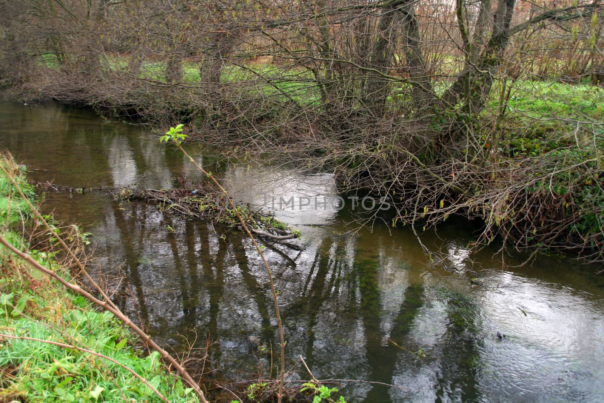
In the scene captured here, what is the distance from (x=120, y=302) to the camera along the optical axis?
500 centimetres

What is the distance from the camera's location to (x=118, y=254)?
6.28m

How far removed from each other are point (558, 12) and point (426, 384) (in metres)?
6.19

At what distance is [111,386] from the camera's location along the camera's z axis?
304 cm

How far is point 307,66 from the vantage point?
25.7ft

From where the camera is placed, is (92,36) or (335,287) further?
(92,36)

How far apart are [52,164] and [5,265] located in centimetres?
764

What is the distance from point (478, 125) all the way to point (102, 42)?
9555 mm

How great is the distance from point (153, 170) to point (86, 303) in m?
6.87

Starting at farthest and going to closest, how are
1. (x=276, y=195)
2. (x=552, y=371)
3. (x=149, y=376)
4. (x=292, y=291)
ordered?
(x=276, y=195) > (x=292, y=291) > (x=552, y=371) > (x=149, y=376)

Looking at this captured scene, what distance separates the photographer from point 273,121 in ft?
26.1

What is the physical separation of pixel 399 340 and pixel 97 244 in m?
4.71

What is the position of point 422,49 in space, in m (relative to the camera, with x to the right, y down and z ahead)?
(2.22, -2.81, 7.79)

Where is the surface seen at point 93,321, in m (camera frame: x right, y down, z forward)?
(-1.97, 1.13, 3.96)

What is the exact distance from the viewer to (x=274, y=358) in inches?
169

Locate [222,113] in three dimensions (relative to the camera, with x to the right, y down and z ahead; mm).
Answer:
(-1570, -1739, 8359)

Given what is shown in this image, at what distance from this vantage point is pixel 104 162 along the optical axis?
37.6 ft

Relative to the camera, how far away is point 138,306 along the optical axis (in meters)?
4.95

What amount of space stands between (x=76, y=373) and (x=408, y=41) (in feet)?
24.0

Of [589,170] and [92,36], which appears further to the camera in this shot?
[92,36]

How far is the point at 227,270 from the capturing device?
240 inches

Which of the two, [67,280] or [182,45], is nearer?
[67,280]

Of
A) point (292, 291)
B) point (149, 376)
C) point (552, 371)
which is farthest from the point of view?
point (292, 291)
